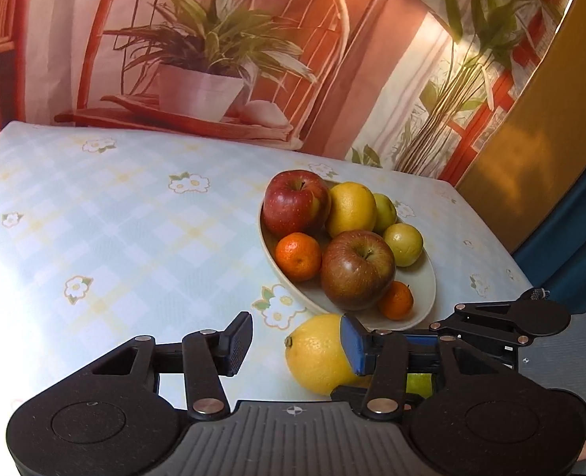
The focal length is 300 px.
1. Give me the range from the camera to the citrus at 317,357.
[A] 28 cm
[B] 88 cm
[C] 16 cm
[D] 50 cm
C
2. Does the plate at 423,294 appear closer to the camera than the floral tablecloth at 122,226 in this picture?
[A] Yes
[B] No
B
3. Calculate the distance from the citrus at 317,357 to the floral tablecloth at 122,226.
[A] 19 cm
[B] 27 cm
A
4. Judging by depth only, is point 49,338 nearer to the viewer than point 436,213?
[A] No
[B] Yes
B
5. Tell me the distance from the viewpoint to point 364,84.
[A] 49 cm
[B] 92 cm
A
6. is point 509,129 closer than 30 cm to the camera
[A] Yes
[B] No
B
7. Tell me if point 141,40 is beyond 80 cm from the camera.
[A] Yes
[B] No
B
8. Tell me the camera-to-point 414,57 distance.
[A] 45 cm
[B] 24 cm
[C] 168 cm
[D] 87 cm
A
